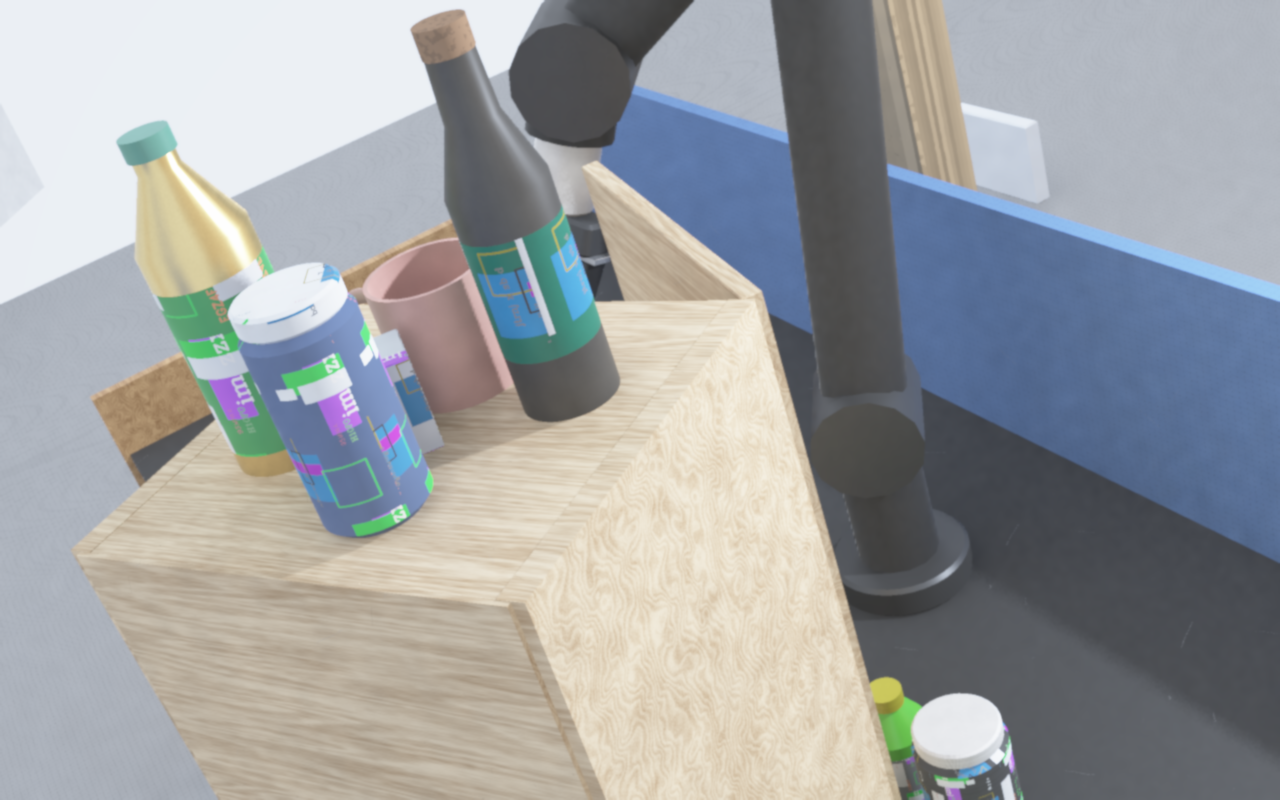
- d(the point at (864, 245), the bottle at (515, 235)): 0.6 m.
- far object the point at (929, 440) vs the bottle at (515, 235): The point at (929, 440).
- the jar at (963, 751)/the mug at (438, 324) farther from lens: The jar.
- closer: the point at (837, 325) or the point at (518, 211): The point at (518, 211).
